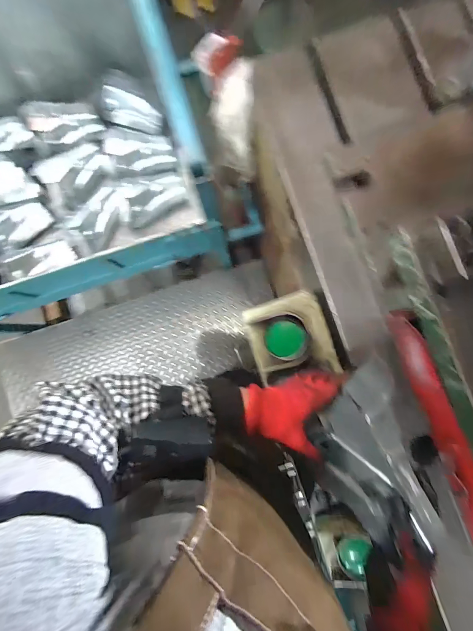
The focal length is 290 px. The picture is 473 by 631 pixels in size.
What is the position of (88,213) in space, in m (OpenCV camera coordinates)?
(-0.457, -0.315, 0.891)

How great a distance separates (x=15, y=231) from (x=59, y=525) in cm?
105.6

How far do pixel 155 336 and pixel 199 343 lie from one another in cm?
19.0

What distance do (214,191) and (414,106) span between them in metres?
0.547

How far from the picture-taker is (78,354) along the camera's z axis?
1286mm

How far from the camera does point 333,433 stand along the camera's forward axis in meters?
0.330

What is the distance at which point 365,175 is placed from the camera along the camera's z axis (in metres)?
0.474

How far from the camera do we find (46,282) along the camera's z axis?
43.51 inches

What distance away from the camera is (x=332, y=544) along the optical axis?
0.503m

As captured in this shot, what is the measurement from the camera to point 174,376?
1.254 meters

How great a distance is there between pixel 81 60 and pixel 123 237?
601 mm

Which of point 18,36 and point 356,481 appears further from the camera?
point 18,36

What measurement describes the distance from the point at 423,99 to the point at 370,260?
0.313 metres

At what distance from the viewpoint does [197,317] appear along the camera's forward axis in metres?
1.275

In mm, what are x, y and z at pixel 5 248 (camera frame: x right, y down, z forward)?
(-723, -211, 912)

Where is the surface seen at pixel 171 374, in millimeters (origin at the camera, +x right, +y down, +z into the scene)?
(-278, 252, 1254)

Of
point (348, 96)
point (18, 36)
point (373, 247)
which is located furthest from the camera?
point (18, 36)

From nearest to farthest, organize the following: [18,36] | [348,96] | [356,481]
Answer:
1. [356,481]
2. [348,96]
3. [18,36]

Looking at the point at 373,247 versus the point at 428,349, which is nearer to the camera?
the point at 428,349

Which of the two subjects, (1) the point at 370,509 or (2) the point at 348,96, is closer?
(1) the point at 370,509

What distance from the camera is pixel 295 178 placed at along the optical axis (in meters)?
0.516

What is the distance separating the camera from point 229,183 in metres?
0.879

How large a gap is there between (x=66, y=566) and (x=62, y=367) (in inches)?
52.80
